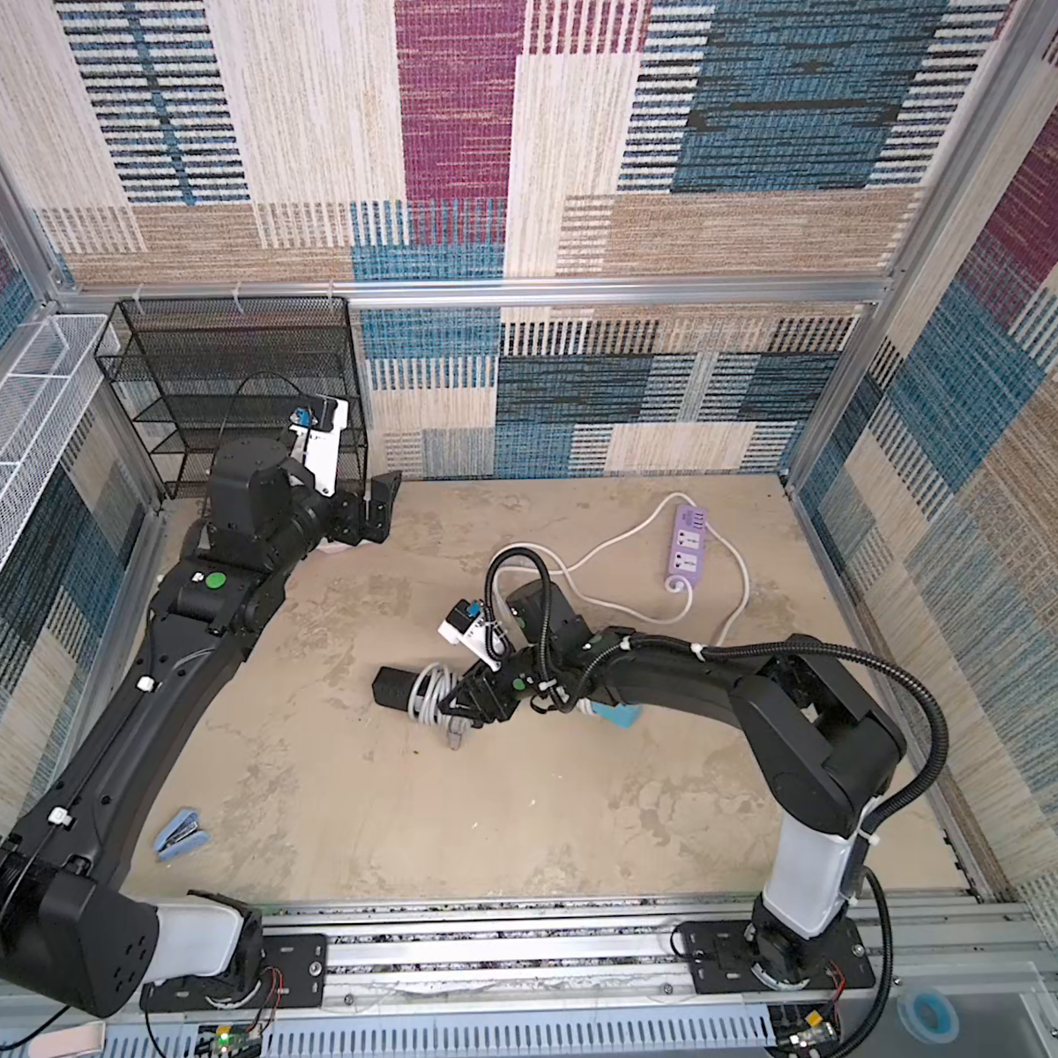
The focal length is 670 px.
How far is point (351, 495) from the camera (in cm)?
63.9
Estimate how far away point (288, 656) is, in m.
1.01
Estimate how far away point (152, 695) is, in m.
0.47
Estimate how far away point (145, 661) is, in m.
0.48
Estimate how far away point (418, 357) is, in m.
1.07
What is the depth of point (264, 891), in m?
0.81
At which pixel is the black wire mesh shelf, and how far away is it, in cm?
(199, 380), 110.2 cm
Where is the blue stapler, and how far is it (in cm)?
(184, 835), 82.1 cm
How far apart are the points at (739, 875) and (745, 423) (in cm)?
73.9
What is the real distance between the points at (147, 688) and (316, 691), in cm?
52.8
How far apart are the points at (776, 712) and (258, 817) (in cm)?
64.7
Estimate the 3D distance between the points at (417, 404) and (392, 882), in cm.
73.0
